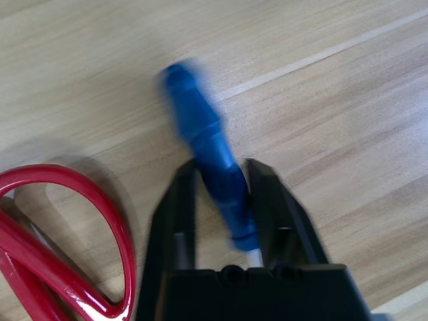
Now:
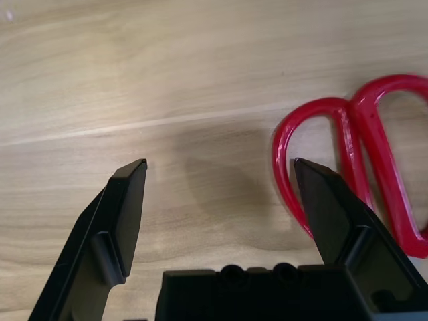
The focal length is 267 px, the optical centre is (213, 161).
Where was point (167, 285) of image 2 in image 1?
on the gripper
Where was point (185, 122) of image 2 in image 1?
out of view
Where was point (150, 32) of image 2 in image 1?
out of view
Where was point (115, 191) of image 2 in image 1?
on the gripper
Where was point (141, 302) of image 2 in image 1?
out of view
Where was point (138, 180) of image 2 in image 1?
on the gripper
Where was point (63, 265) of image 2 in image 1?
on the gripper
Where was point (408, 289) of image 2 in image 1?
on the gripper
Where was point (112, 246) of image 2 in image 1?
on the gripper
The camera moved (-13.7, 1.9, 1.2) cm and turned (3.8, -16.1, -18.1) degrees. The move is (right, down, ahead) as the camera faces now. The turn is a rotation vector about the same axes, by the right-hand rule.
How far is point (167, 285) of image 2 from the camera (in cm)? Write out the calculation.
In image 1: it moves with the camera, so can't triangulate
Depth ≈ 6.2 cm
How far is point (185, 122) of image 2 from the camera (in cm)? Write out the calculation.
In image 1: out of view, so can't triangulate
Depth ≈ 16.7 cm
